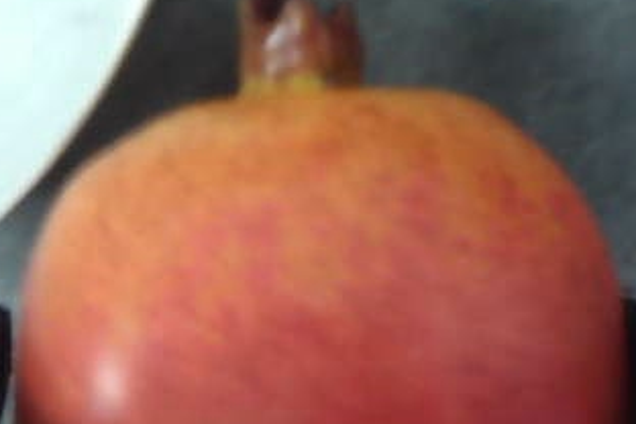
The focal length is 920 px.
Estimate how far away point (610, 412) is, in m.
0.098
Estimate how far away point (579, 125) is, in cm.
14.9
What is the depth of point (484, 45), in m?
0.152
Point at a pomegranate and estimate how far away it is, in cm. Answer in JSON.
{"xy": [323, 339], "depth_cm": 8.6}
